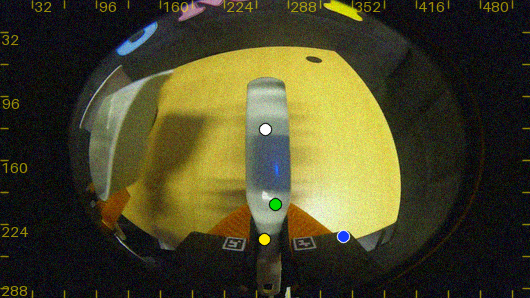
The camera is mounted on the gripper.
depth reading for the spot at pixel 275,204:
9.5 cm.
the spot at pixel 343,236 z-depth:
6.1 cm.
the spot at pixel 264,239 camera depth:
8.9 cm.
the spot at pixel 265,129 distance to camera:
10.3 cm.
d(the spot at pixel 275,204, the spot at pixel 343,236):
6.0 cm.
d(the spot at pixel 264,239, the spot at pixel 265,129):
10.4 cm.
